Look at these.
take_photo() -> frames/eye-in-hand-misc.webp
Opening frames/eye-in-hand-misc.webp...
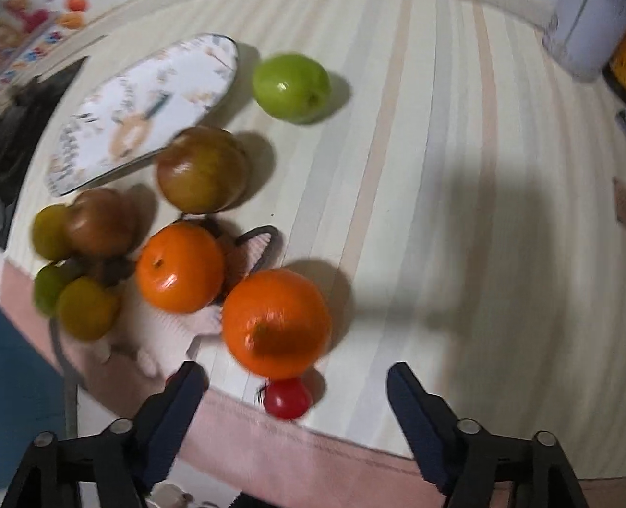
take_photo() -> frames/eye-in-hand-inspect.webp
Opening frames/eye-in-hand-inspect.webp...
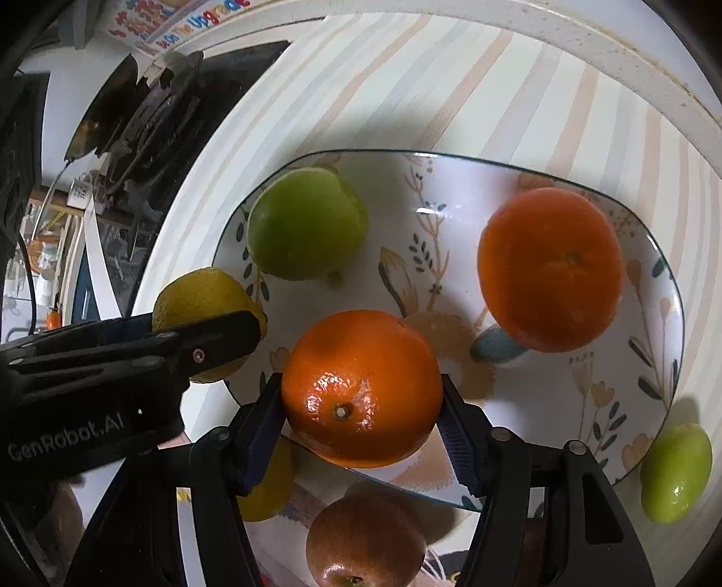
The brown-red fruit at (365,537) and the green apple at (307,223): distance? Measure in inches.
Roughly 5.6 inches.

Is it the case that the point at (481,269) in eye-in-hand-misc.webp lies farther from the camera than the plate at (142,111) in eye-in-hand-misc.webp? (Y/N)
N

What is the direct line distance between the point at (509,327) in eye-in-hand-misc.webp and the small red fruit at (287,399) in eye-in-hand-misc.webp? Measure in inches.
Roughly 6.2 inches in a straight line.

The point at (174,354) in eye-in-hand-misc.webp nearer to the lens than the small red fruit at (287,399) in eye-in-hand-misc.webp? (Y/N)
N

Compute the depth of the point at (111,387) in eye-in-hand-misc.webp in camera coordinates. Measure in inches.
Depth: 8.4 inches.

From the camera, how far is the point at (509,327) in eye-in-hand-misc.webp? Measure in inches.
Looks like 6.6 inches.

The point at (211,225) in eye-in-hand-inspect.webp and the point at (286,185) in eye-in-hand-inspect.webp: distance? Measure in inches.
Close to 5.5 inches.

